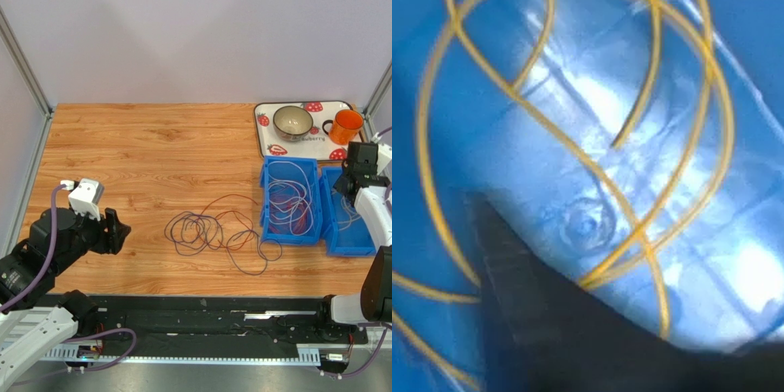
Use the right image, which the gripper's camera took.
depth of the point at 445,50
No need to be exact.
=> 25 centimeters
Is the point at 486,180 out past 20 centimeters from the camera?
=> Yes
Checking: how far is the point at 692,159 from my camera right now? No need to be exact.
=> 27 centimeters
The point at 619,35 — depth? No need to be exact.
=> 26 centimeters
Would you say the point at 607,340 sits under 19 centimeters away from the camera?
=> Yes
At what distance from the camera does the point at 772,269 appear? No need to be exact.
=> 28 centimeters
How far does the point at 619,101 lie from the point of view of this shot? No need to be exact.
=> 26 centimeters
